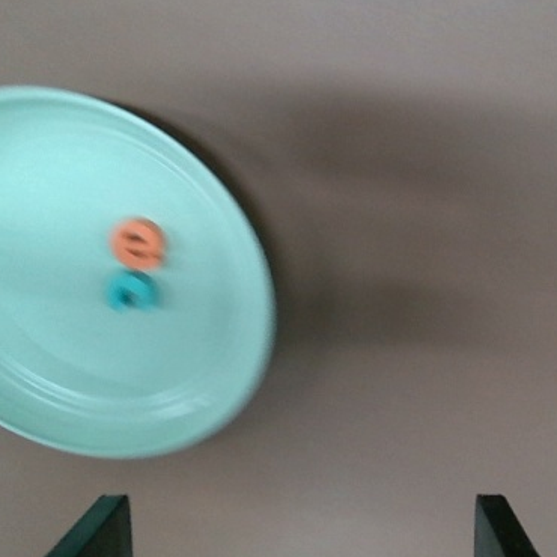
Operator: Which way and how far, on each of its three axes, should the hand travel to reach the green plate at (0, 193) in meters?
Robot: left: 0.158 m, up: 0.097 m and forward: 0.130 m
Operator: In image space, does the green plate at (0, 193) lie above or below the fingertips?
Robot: above
